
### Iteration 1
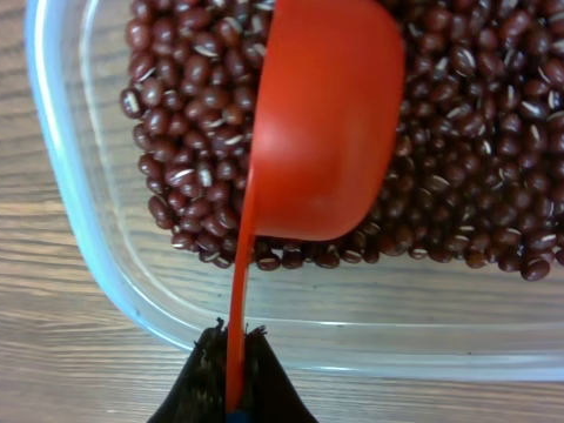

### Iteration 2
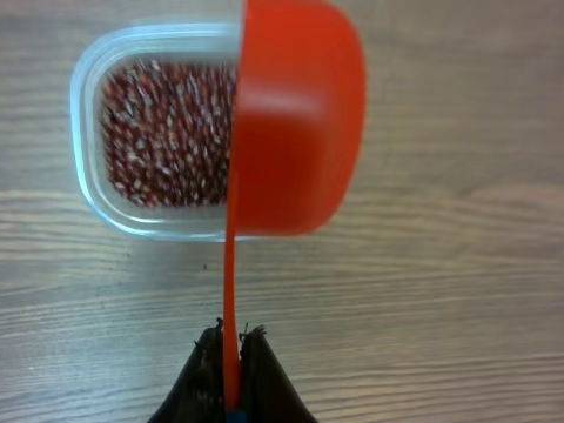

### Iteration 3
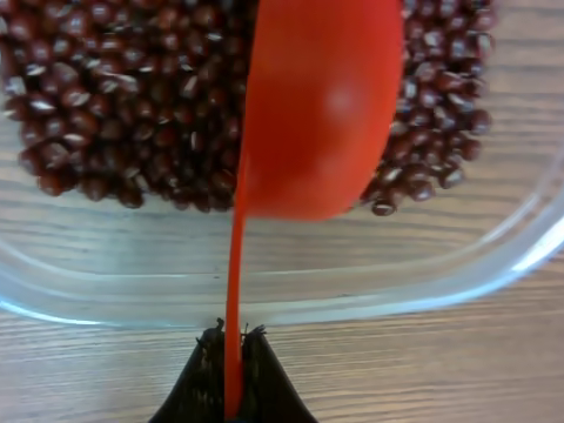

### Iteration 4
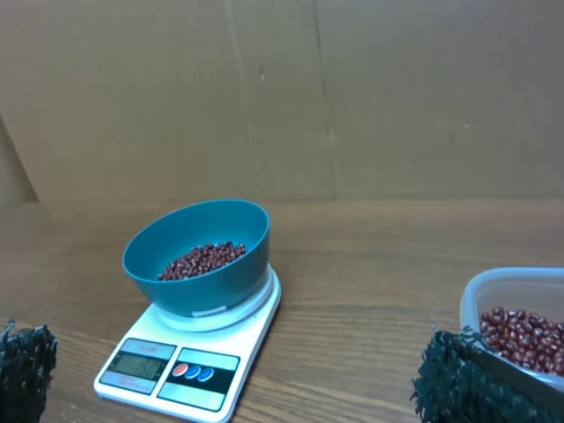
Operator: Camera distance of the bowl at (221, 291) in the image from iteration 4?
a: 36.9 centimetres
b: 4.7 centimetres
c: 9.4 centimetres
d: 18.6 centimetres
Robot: a
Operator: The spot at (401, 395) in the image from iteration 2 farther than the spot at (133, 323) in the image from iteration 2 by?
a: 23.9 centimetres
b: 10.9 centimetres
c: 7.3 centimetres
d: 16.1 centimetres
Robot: c
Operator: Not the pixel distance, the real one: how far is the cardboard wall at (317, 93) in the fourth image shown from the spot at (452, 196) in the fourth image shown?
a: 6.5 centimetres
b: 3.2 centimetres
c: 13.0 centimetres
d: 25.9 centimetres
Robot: d
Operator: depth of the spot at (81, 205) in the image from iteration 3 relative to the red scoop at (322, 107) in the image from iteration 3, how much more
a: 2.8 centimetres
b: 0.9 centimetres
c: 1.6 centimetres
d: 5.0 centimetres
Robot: d
